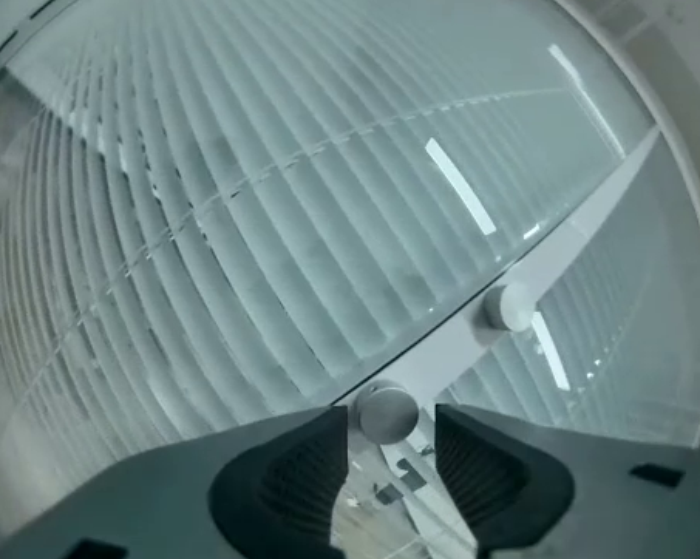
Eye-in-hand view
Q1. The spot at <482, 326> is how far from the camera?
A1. ~11 cm

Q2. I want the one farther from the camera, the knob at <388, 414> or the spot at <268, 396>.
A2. the spot at <268, 396>

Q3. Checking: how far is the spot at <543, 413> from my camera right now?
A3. ~15 cm

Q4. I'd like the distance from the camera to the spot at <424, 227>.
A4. ~16 cm

